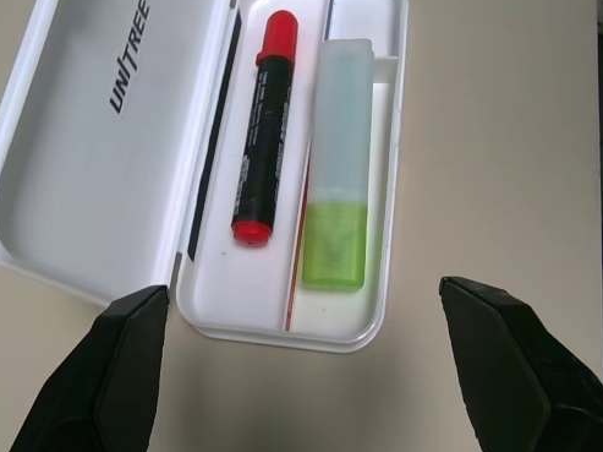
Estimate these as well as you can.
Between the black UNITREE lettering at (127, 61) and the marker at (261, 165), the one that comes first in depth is the black UNITREE lettering.
